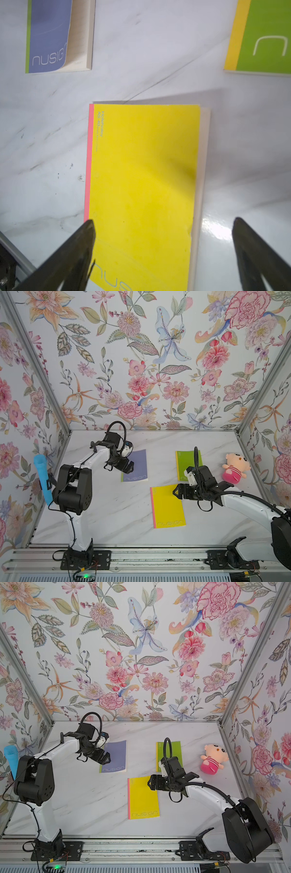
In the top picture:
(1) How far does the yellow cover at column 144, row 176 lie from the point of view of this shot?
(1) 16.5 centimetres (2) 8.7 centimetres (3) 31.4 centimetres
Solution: 1
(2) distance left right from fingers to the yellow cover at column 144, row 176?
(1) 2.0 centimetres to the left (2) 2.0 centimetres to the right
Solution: 1
